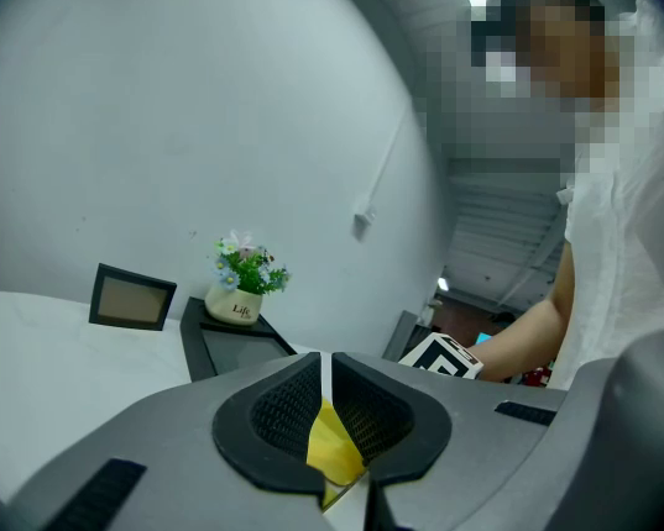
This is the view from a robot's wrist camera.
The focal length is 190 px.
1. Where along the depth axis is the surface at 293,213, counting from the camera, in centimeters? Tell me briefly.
The range from the camera to the surface at 293,213 is 54.8 centimeters.
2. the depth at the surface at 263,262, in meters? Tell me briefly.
The range from the camera to the surface at 263,262 is 0.385 meters.
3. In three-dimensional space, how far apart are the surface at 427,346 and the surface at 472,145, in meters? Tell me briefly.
The Euclidean distance from the surface at 427,346 to the surface at 472,145 measures 1.905 meters.
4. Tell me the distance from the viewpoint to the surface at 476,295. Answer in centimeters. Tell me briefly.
The surface at 476,295 appears at a camera distance of 397.7 centimeters.
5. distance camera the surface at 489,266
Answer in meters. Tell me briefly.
The surface at 489,266 appears at a camera distance of 3.001 meters.
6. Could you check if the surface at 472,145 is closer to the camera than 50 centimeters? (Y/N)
N
